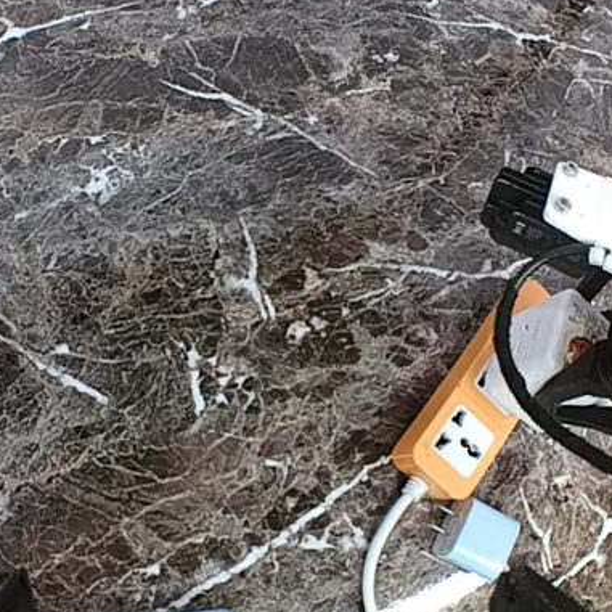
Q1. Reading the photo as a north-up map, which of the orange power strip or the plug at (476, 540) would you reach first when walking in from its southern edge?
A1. The plug.

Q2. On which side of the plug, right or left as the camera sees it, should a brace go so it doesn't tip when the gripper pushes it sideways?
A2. Right.

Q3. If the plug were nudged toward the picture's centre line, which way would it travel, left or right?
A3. Left.

